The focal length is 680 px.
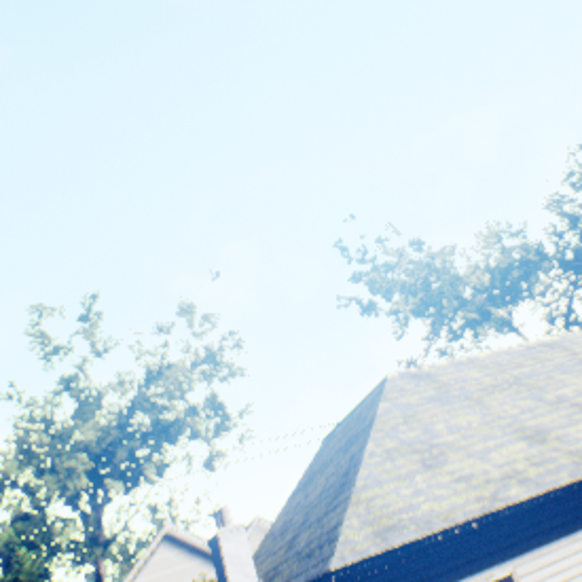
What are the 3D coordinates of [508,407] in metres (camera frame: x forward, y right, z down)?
(16.60, 5.41, 2.77)

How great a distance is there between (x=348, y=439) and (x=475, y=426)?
3962mm

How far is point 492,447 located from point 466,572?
130 inches

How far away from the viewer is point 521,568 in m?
12.3

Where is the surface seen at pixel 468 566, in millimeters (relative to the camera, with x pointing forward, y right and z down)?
(12055, 3120, 4620)

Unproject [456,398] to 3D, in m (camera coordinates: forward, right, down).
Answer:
(17.34, 4.28, 2.65)

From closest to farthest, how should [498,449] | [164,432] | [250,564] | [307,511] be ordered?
1. [498,449]
2. [250,564]
3. [307,511]
4. [164,432]

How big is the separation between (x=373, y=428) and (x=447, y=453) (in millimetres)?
2031

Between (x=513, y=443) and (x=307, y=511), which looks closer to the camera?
(x=513, y=443)

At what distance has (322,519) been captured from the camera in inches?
569

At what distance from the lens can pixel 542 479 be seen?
521 inches

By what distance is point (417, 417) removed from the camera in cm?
1639

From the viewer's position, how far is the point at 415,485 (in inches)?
527

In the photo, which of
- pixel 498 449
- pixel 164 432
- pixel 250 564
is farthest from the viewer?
pixel 164 432

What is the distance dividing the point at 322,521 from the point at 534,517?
4136mm

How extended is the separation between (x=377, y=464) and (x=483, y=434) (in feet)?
8.83

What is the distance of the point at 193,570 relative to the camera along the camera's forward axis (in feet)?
183

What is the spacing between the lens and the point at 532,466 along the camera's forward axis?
1374cm

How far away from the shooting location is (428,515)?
1237 centimetres

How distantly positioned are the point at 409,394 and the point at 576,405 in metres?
4.11

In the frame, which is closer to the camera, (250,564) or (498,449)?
(498,449)

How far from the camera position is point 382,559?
11.3 m
